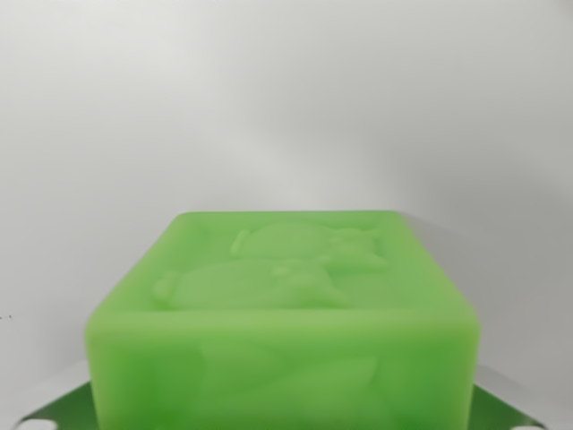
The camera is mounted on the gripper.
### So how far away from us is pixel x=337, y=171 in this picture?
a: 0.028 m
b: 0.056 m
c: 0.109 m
c

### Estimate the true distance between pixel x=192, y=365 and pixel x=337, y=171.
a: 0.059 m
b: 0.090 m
a

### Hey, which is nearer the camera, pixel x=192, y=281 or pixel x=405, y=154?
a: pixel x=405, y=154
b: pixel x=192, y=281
b

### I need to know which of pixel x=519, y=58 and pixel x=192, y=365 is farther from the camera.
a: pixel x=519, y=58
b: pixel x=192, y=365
a

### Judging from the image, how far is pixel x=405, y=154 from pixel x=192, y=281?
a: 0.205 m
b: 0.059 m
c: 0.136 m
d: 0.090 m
b

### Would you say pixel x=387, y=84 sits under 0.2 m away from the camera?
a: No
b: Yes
b

